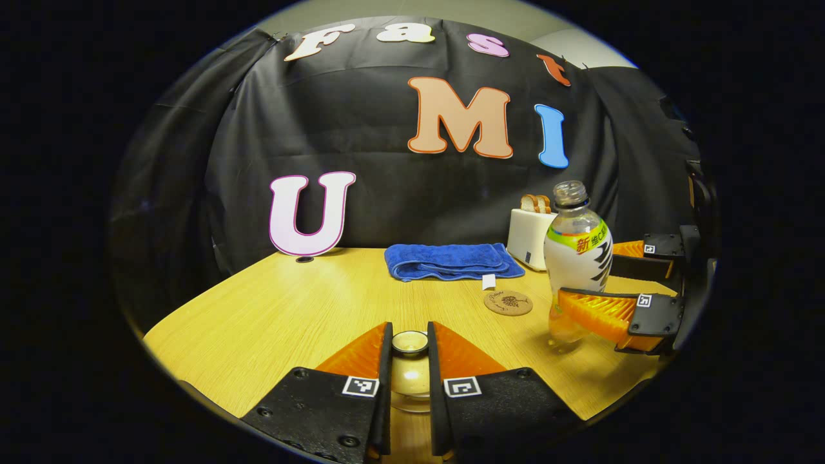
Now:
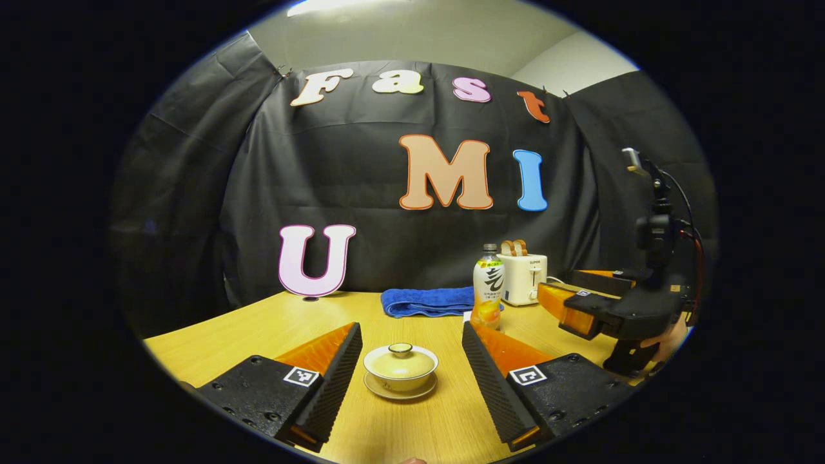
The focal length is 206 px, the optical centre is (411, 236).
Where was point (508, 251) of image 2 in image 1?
[530, 206]
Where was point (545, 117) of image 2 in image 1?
[566, 81]
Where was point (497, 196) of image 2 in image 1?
[518, 146]
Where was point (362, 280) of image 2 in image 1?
[362, 233]
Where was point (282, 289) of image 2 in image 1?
[274, 249]
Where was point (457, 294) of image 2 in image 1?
[473, 252]
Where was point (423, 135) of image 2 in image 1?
[435, 78]
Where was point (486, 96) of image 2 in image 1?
[504, 52]
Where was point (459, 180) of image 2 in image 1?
[477, 126]
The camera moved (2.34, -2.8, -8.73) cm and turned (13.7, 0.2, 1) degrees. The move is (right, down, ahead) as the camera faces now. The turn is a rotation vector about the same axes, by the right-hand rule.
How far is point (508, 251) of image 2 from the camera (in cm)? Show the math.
In image 1: (530, 206)
Lens distortion: too large to triangulate
Depth: about 59.9 cm
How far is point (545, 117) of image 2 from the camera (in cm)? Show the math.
In image 1: (566, 81)
Lens distortion: too large to triangulate
Depth: about 78.2 cm
